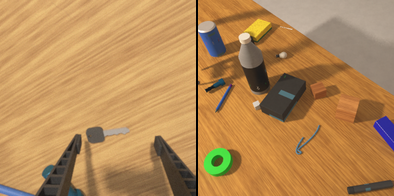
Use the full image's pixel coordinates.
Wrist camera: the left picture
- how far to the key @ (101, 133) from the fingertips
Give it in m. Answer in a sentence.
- I'd put it at 0.027 m.
